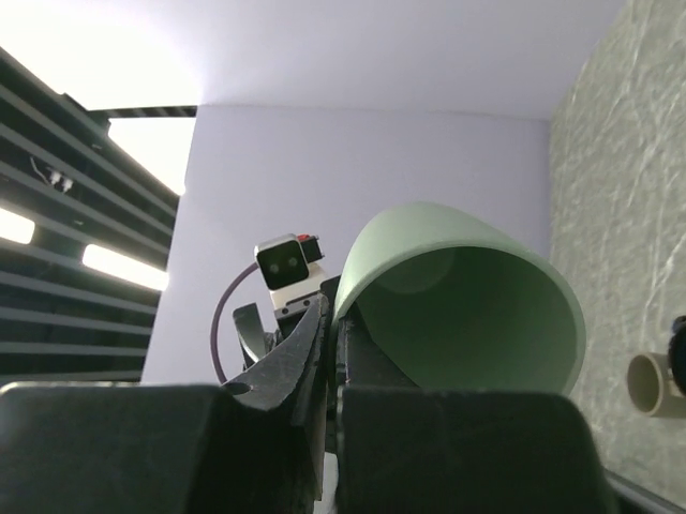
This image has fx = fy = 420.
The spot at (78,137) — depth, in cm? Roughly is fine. Around 225 centimeters
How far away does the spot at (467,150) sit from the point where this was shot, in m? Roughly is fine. Around 0.99 meters
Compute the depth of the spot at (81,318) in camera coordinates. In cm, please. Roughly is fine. Around 240 centimeters
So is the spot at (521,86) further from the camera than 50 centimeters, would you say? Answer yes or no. Yes
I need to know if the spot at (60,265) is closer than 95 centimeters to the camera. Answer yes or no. No
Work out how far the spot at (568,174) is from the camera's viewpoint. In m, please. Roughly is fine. Around 0.83 meters
